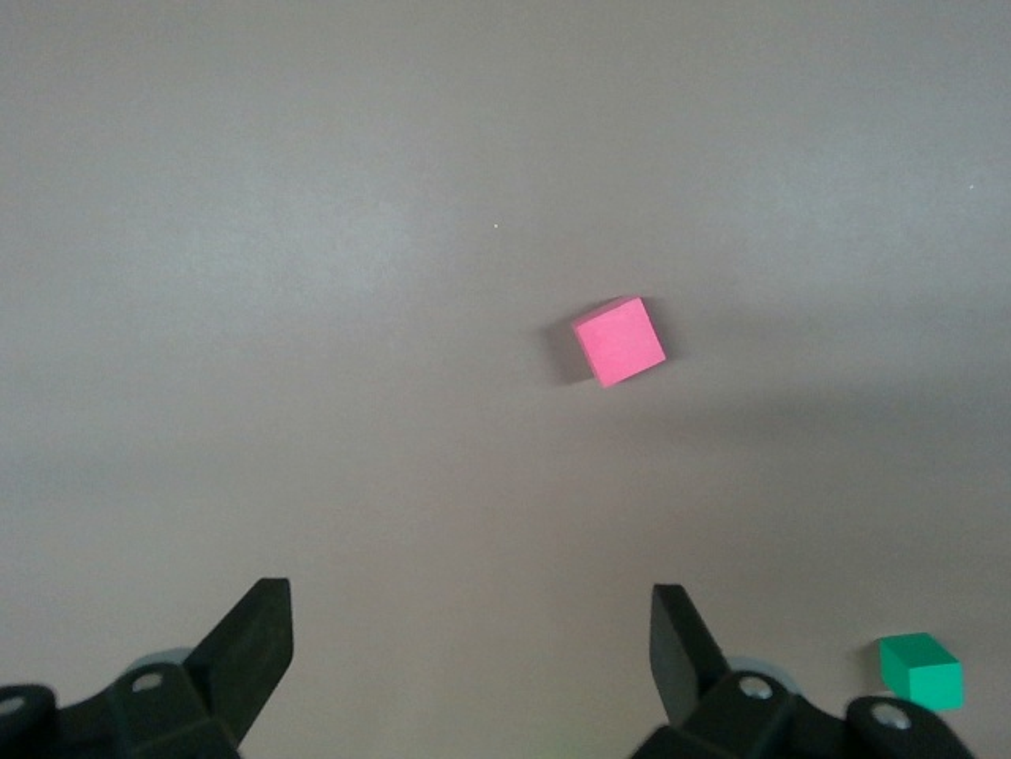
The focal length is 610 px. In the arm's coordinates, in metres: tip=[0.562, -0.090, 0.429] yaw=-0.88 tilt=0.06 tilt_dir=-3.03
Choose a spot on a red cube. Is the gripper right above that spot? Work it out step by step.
Red cube: pixel (616, 339)
Spot straight below the gripper: (514, 390)
Gap right in the picture ≈ 0.090 m
Gap up in the picture ≈ 0.051 m
Picture right, in the arm's axes = (cos(yaw), sin(yaw)) = (cos(-0.88), sin(-0.88)) = (0.637, -0.771)
Picture up, in the arm's axes = (-sin(yaw), cos(yaw)) = (0.771, 0.637)
Move = gap right · picture right + gap up · picture up = 0.090 · (0.637, -0.771) + 0.051 · (0.771, 0.637) = (0.097, -0.037) m
New position = tip + move = (0.562, -0.090) + (0.097, -0.037) = (0.659, -0.127) m
Distance to move = √(0.097² + (-0.037)²) = 0.104 m
Lined up (within 0.02 m)? 0.104 ≥ 0.02, so no
